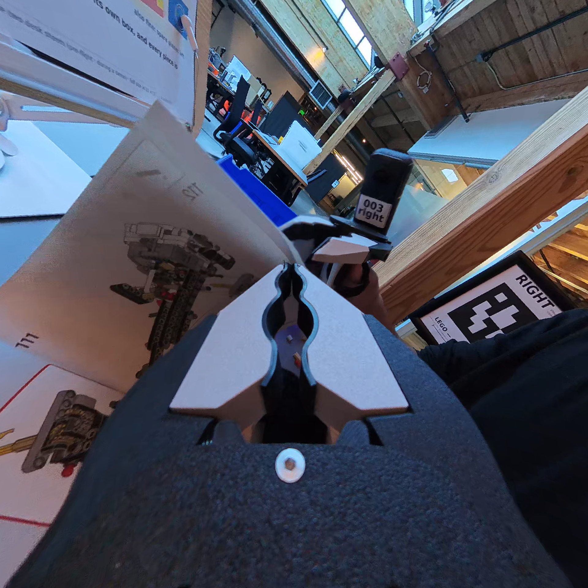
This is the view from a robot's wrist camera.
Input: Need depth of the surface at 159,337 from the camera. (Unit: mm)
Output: Roughly 159 mm from the viewpoint.
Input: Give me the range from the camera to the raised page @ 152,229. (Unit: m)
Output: That's 0.114 m.
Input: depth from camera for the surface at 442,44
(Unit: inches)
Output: Roughly 147.4 in.
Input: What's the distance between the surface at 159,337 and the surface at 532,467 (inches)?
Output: They're about 16.6 in apart.
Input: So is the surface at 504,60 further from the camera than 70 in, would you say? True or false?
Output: True
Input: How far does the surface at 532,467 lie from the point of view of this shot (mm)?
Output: The surface at 532,467 sits about 287 mm away.
